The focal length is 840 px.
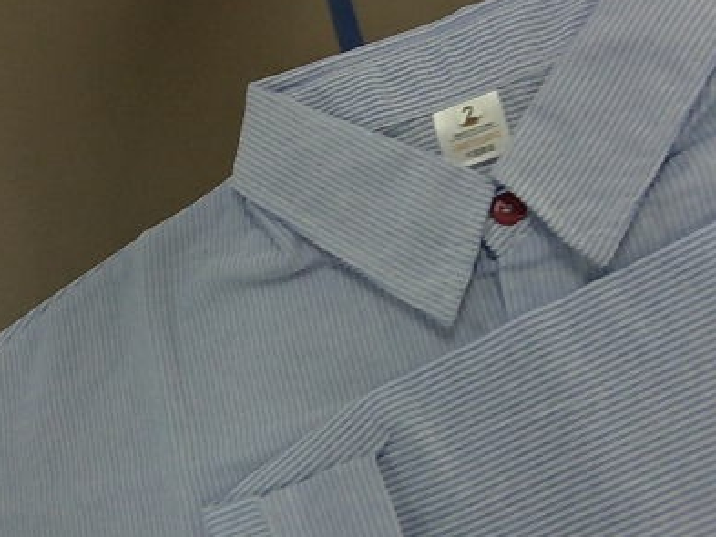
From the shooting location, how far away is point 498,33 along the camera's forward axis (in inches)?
12.32

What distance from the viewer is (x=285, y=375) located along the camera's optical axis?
0.319 metres

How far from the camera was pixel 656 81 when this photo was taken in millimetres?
288

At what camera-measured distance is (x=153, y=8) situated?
14.56 inches

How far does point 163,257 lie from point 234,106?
0.069m

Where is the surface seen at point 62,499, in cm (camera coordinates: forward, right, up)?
(33.7, -11.7, -9.1)

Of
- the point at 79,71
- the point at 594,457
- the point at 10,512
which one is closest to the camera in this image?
the point at 594,457

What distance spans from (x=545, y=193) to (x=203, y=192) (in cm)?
14.0

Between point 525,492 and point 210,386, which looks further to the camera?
point 210,386

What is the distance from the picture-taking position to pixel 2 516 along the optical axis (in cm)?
34.4

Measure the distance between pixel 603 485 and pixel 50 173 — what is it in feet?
0.856

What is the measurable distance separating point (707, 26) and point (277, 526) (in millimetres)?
229

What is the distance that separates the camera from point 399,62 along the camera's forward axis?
326mm

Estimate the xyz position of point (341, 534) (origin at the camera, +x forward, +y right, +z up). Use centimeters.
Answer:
(29.8, -0.6, -9.2)

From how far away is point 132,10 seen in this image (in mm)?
373

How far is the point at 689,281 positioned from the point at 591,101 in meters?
0.071

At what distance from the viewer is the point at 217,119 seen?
350 mm

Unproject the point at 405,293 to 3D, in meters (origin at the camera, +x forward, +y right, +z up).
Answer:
(0.304, 0.017, -0.009)

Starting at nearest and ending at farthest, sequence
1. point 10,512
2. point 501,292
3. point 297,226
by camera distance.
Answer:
point 501,292
point 297,226
point 10,512

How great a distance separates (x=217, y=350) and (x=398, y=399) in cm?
7.6

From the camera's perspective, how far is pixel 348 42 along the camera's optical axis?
338 mm

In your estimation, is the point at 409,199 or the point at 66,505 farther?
the point at 66,505

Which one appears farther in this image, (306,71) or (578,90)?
(306,71)
